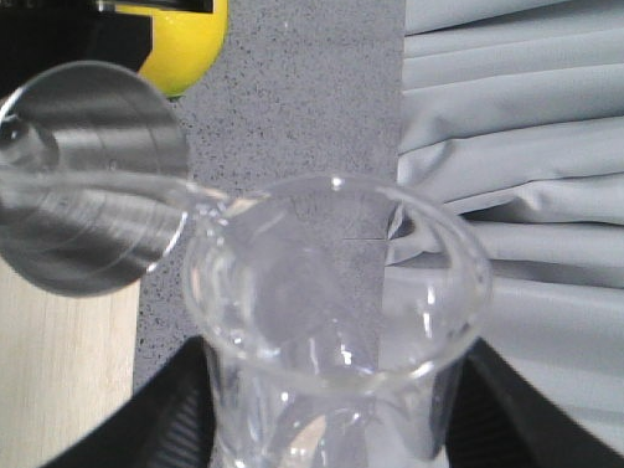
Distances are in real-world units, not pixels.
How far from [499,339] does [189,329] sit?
31.1 centimetres

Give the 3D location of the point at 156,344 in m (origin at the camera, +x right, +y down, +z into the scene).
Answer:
(-0.087, 0.062, 0.351)

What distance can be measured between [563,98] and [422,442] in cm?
47.8

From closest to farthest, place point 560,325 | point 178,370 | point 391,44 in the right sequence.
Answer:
point 178,370, point 560,325, point 391,44

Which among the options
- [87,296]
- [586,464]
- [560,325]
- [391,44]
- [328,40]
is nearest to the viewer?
[586,464]

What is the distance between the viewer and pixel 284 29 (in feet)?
1.424

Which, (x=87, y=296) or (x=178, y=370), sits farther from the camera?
(x=87, y=296)

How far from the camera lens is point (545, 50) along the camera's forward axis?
20.31 inches

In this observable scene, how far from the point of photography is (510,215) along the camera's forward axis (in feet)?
1.726

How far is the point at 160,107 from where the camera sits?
0.128 metres

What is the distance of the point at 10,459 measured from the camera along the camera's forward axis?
26.5 centimetres

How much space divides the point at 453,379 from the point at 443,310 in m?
0.013

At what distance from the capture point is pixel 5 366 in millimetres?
260

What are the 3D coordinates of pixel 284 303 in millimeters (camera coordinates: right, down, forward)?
(-5, 12, 109)

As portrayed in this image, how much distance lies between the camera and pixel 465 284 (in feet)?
0.383

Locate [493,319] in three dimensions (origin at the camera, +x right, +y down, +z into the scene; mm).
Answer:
(164, 78, 548)

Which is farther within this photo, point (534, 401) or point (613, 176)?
point (613, 176)

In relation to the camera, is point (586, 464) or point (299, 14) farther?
point (299, 14)

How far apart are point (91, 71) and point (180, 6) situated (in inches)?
3.31

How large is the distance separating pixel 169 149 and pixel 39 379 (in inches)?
7.23

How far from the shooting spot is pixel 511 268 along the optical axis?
53.4 cm

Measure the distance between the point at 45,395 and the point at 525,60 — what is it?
45.3cm

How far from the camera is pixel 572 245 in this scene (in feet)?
1.618
